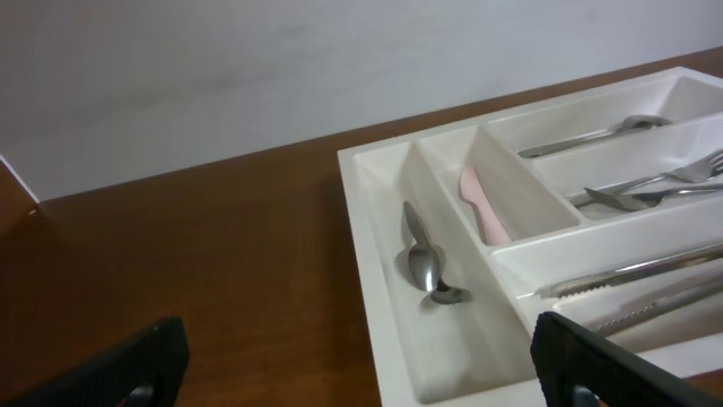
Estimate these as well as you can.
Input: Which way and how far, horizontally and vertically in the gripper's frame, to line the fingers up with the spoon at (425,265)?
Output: 5.4cm to the right and 11.3cm down.
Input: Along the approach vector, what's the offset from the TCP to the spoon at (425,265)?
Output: 18.9cm.
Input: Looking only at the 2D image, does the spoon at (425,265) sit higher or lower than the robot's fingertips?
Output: Higher.
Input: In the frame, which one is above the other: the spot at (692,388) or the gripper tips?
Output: The gripper tips.
